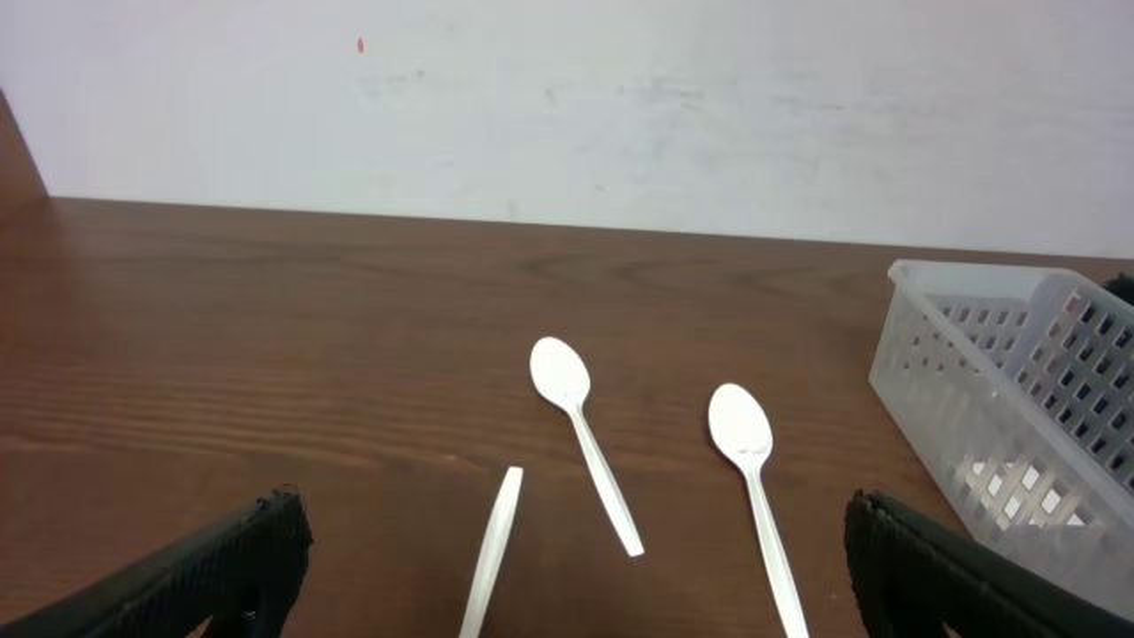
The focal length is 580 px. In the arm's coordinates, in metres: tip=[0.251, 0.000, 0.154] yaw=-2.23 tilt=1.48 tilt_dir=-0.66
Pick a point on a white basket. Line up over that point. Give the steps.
White basket: pixel (1001, 381)
Spot straight below the gripper: below the picture
Offset right in the picture ≈ 0.211 m
Offset up in the picture ≈ 0.154 m
Picture right, in the arm's axes = (cos(yaw), sin(yaw)) = (cos(-2.23), sin(-2.23)) = (-0.612, -0.790)
Picture up, in the arm's axes = (-sin(yaw), cos(yaw)) = (0.790, -0.612)
Move = offset right × picture right + offset up × picture up = 0.211 × (-0.612, -0.790) + 0.154 × (0.790, -0.612) = (-0.007, -0.261) m
Target = tip + move = (0.251, 0.000) + (-0.007, -0.261) = (0.244, -0.261) m
Length of the move = √((-0.007)² + (-0.261)²) = 0.261 m
Lined up before moving (within 0.02 m)? 0.261 ≥ 0.02, so no
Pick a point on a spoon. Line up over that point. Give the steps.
Spoon: pixel (737, 422)
Spot straight below the gripper: below the picture
Offset right in the picture ≈ 0.114 m
Offset up in the picture ≈ 0.207 m
Picture right, in the arm's axes = (cos(yaw), sin(yaw)) = (cos(-2.23), sin(-2.23)) = (-0.612, -0.790)
Picture up, in the arm's axes = (-sin(yaw), cos(yaw)) = (0.790, -0.612)
Move = offset right × picture right + offset up × picture up = 0.114 × (-0.612, -0.790) + 0.207 × (0.790, -0.612) = (0.094, -0.217) m
Target = tip + move = (0.251, 0.000) + (0.094, -0.217) = (0.345, -0.217) m
Length of the move = √(0.094² + (-0.217)²) = 0.236 m
Lined up before moving (within 0.02 m)? 0.236 ≥ 0.02, so no
